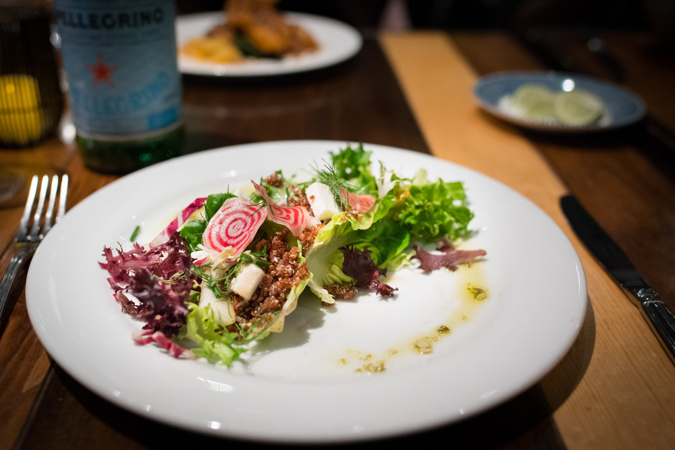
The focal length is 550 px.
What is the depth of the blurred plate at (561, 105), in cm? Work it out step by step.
Edge pixels: (474, 94), (646, 108)
Physical size ≈ 19.2 cm
Size in pixels = √((646 − 474)² + (108 − 94)²) = 173 px
Depth = focal length × physical size ÷ size in pixels = 550 × 19.2 ÷ 173 = 61.0 cm
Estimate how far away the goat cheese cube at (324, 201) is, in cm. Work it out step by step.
Edge pixels: (313, 182), (330, 219)
Physical size ≈ 2.4 cm
Size in pixels = √((330 − 313)² + (219 − 182)²) = 41 px
Depth = focal length × physical size ÷ size in pixels = 550 × 2.4 ÷ 41 = 32.2 cm
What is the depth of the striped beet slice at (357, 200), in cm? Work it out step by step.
Edge pixels: (339, 192), (375, 201)
Physical size ≈ 2.3 cm
Size in pixels = √((375 − 339)² + (201 − 192)²) = 37 px
Depth = focal length × physical size ÷ size in pixels = 550 × 2.3 ÷ 37 = 34.2 cm
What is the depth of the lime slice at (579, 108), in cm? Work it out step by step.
Edge pixels: (554, 108), (605, 108)
Physical size ≈ 5.2 cm
Size in pixels = 605 − 554 = 51 px
Depth = focal length × physical size ÷ size in pixels = 550 × 5.2 ÷ 51 = 56.1 cm
